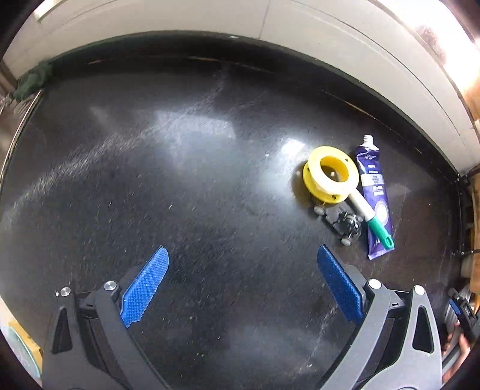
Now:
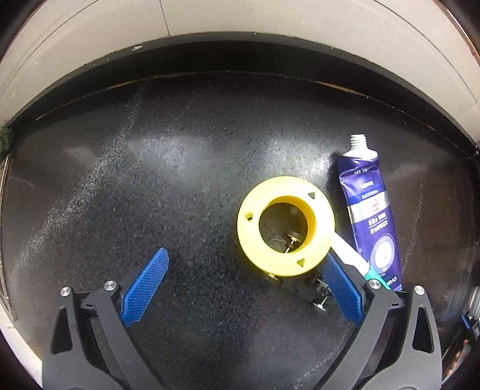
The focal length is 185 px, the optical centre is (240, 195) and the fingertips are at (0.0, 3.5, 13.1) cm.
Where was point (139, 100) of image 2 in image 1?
[224, 78]
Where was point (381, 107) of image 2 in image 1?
[383, 128]
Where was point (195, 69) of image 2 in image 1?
[269, 69]
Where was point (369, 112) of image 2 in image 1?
[375, 130]
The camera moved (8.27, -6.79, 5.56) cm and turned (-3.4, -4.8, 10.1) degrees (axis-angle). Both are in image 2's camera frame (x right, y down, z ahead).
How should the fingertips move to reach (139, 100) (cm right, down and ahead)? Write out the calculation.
Match in image 1: (224, 78)
Lens distortion: too large to triangulate
Estimated depth ≈ 15.8 cm
Right of the camera ≈ -10.8 cm
Down from the camera ≈ -10.2 cm
Offset = (right, down, depth) − fingertips = (-10.8, -10.2, 15.8) − (0.0, 3.5, 13.1) = (-10.8, -13.7, 2.7) cm
Between the fingers? no
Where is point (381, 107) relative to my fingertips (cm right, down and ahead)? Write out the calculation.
Match in image 1: (383, 128)
Lens distortion: too large to triangulate
Estimated depth ≈ 17.0 cm
Right of the camera ≈ 18.7 cm
Down from the camera ≈ -11.7 cm
Offset = (right, down, depth) − fingertips = (18.7, -11.7, 17.0) − (0.0, 3.5, 13.1) = (18.7, -15.2, 3.9) cm
Between the fingers? no
